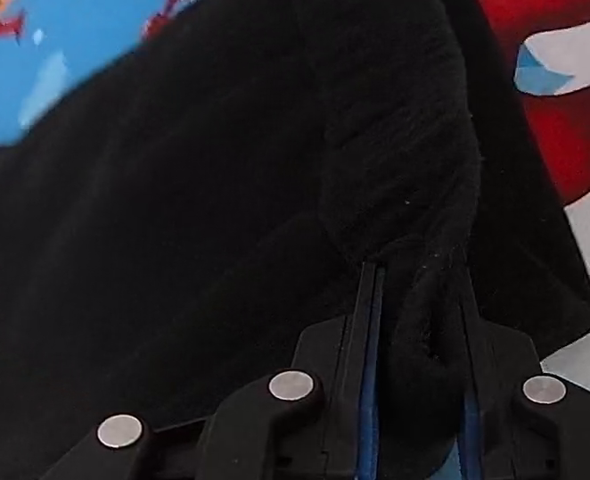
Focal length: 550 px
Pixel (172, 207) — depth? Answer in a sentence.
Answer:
It's 190mm away.
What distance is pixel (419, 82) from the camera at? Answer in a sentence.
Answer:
I'd say 141mm.
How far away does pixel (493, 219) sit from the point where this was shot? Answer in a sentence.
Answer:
I'd say 151mm.
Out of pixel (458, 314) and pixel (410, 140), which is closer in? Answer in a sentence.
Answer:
Pixel (458, 314) is nearer the lens.
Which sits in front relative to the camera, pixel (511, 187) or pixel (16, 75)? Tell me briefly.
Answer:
Should be pixel (511, 187).
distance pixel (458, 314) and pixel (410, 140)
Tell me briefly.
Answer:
Straight line: 52mm.
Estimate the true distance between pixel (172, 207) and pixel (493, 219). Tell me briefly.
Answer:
Close to 108mm.
